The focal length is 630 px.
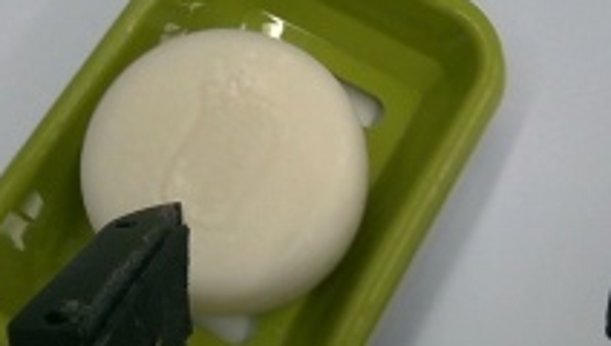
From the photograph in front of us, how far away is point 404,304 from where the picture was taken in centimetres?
17.5

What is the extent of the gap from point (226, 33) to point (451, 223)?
83 millimetres

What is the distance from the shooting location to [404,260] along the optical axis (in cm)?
14.3

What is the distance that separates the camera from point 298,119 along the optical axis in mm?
144

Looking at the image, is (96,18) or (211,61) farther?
(96,18)

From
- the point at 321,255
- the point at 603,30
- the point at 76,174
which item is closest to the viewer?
the point at 321,255

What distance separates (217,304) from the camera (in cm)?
14.2

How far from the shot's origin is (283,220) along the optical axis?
140mm

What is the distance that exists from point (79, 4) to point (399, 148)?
4.54 inches

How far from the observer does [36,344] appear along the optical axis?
6.7 cm

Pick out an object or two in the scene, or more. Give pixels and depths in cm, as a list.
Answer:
- lime-green soap dish [456,44]: 16.7 cm
- round cream soap bar [226,168]: 14.3 cm

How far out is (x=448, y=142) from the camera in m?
0.150

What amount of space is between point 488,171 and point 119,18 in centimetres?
11.2

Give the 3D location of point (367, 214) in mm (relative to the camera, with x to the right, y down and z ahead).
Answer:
(17, 11, 165)

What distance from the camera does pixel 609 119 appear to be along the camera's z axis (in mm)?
188

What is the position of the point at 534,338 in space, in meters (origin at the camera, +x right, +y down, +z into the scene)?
(0.065, 0.047, 0.170)

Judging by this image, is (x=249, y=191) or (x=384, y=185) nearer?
(x=249, y=191)

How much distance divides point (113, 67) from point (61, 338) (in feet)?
0.364
